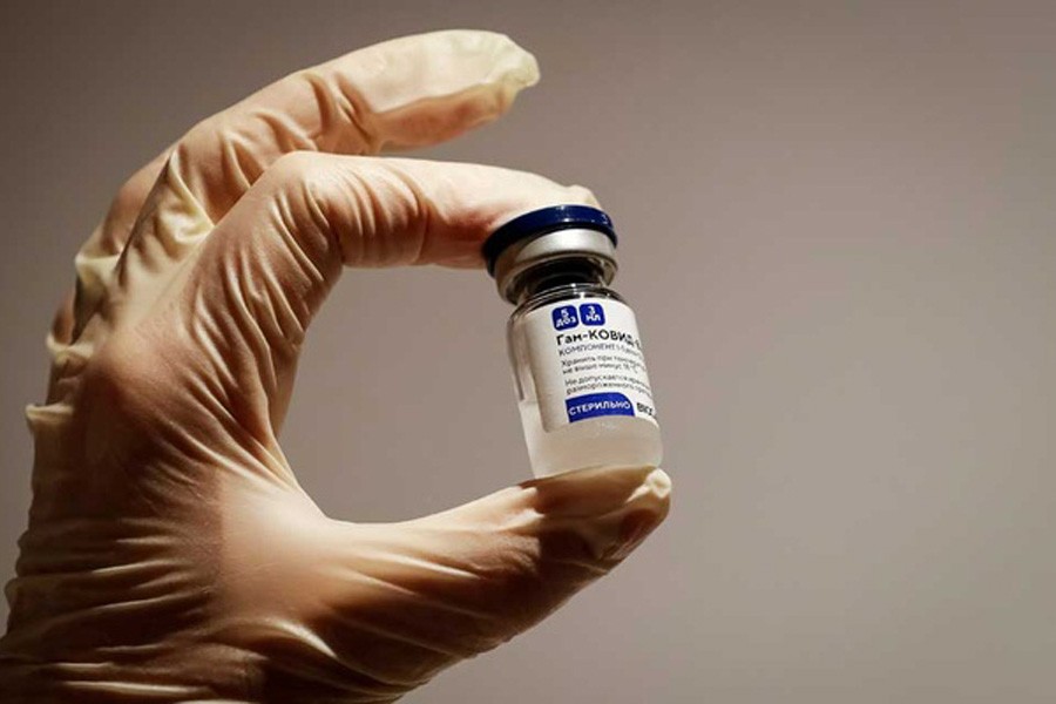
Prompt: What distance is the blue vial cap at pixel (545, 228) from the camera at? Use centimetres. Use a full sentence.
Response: The blue vial cap at pixel (545, 228) lies at roughly 27.1 centimetres from the camera.

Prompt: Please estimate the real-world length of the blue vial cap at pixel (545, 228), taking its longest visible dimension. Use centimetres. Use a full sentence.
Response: The true length of the blue vial cap at pixel (545, 228), not its pixel size, is 2.0 centimetres.

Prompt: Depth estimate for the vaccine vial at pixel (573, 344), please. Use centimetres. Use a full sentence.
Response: From the lens, the vaccine vial at pixel (573, 344) is about 25.8 centimetres away.

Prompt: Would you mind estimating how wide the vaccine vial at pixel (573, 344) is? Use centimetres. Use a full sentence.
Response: The real-world width of the vaccine vial at pixel (573, 344) is close to 1.9 centimetres.

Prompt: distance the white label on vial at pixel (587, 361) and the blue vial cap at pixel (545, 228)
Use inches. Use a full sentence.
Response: The segment joining the white label on vial at pixel (587, 361) and the blue vial cap at pixel (545, 228) has a length of 1.0 inches.

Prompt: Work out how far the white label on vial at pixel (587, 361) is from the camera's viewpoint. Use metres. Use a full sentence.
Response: Seen from the camera, the white label on vial at pixel (587, 361) lies at a depth of 0.257 metres.

